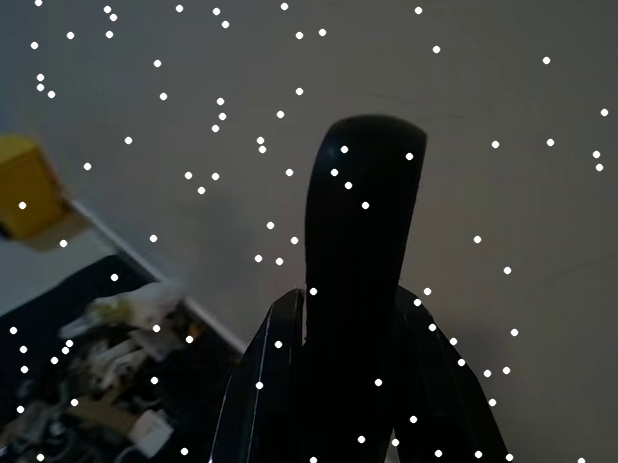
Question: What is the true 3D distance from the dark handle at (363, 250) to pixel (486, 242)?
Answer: Roughly 0.260 metres in a straight line.

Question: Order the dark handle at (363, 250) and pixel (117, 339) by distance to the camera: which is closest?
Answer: The dark handle at (363, 250) is closer to the camera.

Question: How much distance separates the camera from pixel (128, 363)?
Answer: About 0.801 metres from the camera.

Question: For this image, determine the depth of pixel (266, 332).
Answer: About 0.084 metres.

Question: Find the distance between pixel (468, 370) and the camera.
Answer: Approximately 0.074 metres.

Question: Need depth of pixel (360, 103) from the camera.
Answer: The depth is 0.307 metres.

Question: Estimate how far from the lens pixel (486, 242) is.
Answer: I'd say 0.294 metres.

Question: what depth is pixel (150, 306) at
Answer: Roughly 0.846 metres.

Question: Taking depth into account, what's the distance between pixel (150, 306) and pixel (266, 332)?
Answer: I'd say 0.849 metres.

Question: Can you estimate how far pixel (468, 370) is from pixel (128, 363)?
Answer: 0.871 metres

